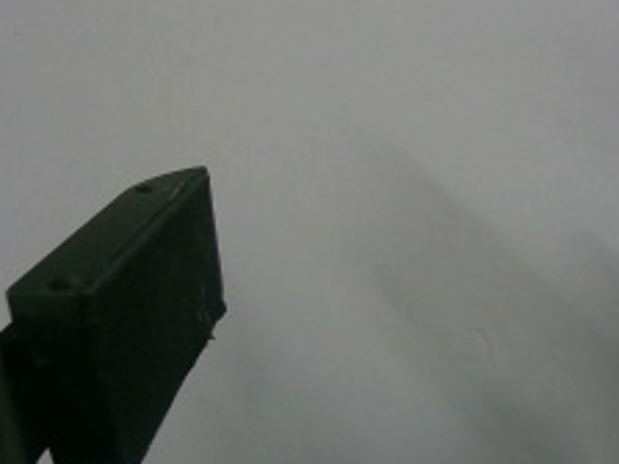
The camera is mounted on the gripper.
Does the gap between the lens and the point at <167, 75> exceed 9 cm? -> Yes
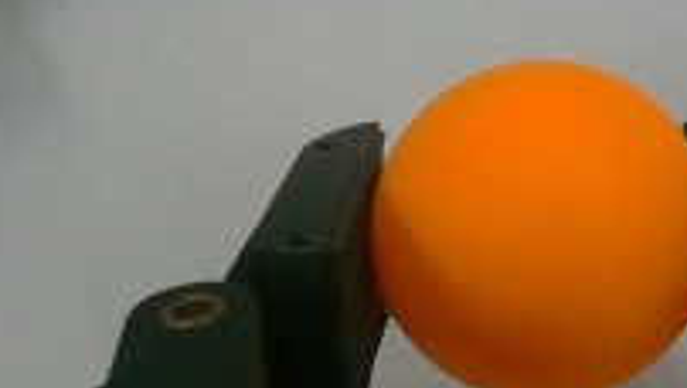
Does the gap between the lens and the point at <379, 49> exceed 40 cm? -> No
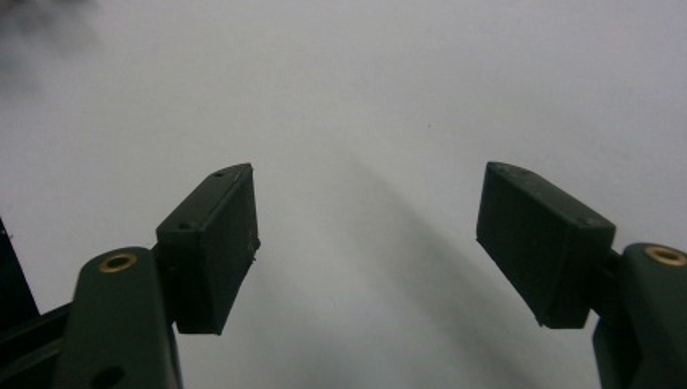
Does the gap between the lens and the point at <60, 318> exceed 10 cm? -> No
